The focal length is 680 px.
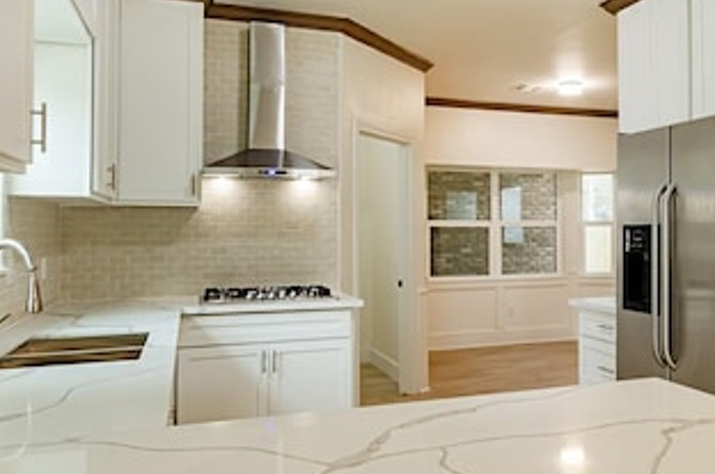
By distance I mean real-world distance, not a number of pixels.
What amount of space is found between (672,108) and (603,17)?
1.11 meters

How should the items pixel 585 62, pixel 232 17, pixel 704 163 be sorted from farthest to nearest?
1. pixel 585 62
2. pixel 232 17
3. pixel 704 163

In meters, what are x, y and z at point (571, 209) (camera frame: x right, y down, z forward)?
(2.50, -0.32, 7.54)

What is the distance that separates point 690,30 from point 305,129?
2390 millimetres

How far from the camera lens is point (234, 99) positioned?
4.38 meters

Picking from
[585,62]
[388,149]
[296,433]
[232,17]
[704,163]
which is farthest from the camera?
[388,149]

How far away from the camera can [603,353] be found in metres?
3.63

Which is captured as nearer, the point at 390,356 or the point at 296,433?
the point at 296,433

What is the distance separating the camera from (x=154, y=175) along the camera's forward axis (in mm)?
3967

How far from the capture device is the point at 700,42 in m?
3.09

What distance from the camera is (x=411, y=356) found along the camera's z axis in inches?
211

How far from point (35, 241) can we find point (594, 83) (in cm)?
472

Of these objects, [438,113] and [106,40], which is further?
[438,113]

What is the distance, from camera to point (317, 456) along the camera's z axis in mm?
997

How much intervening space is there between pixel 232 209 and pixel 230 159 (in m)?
0.44

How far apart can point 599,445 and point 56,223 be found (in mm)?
3565

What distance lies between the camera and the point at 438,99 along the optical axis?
683cm

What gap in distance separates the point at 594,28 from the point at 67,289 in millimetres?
3653

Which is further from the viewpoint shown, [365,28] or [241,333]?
[365,28]

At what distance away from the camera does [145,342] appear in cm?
256

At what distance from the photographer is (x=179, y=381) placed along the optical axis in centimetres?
352

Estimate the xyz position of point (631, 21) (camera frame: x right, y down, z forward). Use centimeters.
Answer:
(158, -124, 366)

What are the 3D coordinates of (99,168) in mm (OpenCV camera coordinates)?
(-1078, -301, 3096)
